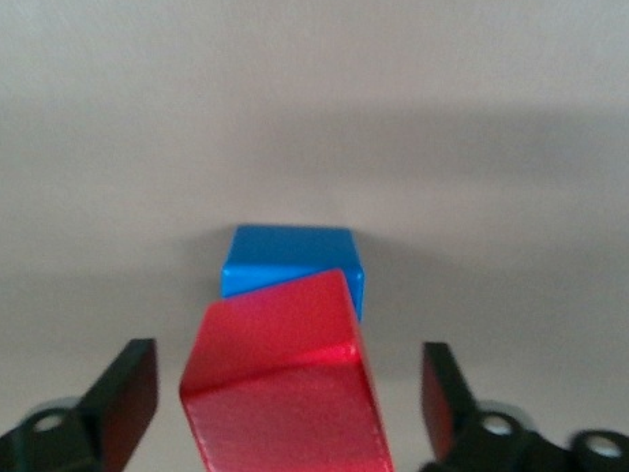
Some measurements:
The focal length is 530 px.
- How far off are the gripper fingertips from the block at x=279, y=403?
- My estimate: 2.5cm.
